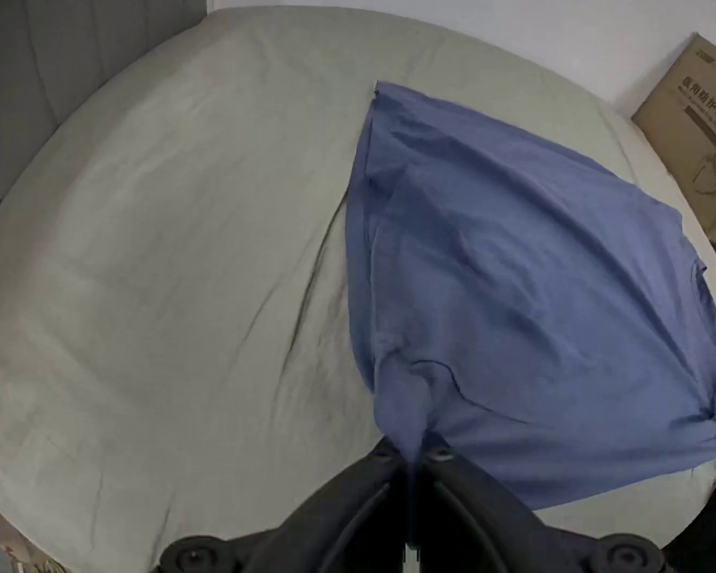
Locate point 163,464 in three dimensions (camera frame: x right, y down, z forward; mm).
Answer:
(-136, 113, 158)

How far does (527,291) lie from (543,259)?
5.0cm

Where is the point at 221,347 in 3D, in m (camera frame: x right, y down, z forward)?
(-0.097, 0.040, 0.201)

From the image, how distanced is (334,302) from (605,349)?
0.836 ft

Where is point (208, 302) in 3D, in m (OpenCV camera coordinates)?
(-0.113, 0.011, 0.215)

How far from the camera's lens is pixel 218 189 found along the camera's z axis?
0.267m

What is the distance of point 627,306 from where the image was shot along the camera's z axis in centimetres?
24.7

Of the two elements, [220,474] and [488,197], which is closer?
[220,474]

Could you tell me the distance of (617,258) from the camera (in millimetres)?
271

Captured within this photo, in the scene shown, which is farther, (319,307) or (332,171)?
(332,171)

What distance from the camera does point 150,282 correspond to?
0.713 feet

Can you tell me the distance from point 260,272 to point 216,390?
0.093m

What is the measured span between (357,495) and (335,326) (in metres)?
0.153

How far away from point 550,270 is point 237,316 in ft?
0.912

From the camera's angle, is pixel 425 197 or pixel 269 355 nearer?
pixel 269 355

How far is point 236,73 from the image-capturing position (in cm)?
39.0

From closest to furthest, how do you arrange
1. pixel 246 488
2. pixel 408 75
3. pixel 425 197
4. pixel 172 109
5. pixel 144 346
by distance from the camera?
pixel 246 488, pixel 144 346, pixel 425 197, pixel 172 109, pixel 408 75

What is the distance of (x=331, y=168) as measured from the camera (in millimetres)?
292

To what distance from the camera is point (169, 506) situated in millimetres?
144

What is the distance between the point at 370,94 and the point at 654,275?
1.502 feet

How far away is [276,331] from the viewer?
0.689 ft

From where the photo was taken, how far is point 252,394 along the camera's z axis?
18.8 cm

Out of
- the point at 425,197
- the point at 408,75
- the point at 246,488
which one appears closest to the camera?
the point at 246,488
